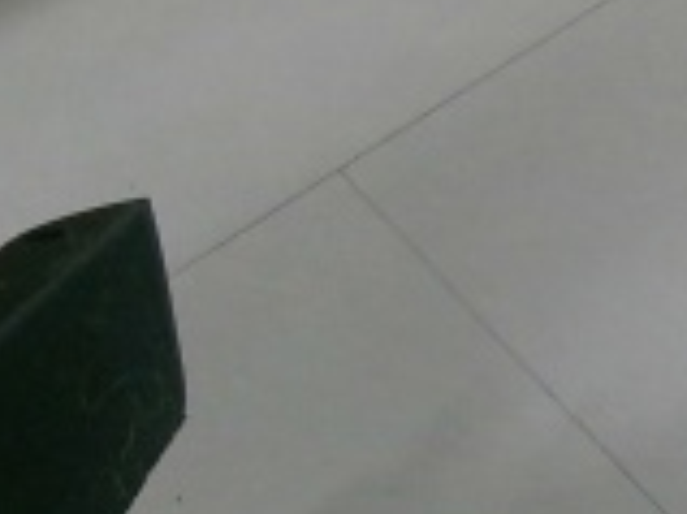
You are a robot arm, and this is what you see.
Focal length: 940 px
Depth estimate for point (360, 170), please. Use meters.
0.161 meters
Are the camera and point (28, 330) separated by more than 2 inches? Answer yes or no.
Yes
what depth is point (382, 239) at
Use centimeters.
15.3 centimeters
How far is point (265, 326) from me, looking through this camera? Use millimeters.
147 millimeters
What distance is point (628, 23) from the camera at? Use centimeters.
17.0 centimeters
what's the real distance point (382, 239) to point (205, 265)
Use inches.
1.1 inches
